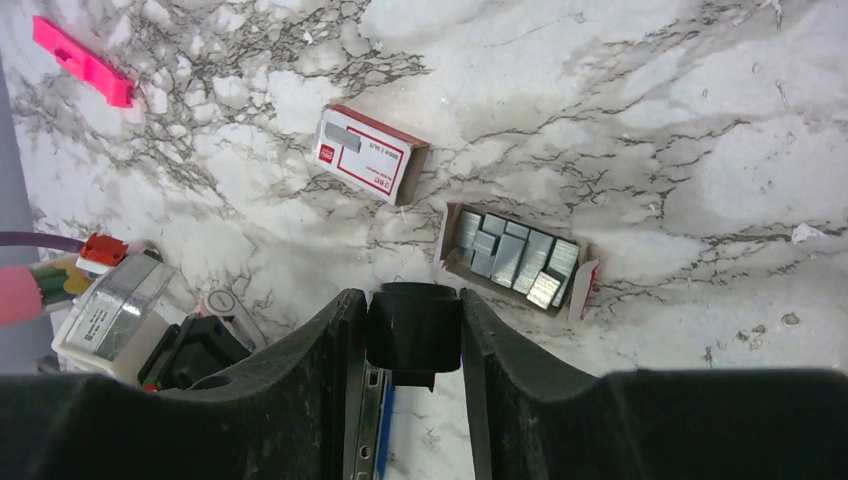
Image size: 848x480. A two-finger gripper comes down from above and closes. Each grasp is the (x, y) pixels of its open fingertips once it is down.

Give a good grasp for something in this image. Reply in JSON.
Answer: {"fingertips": [[360, 197], [385, 104]]}

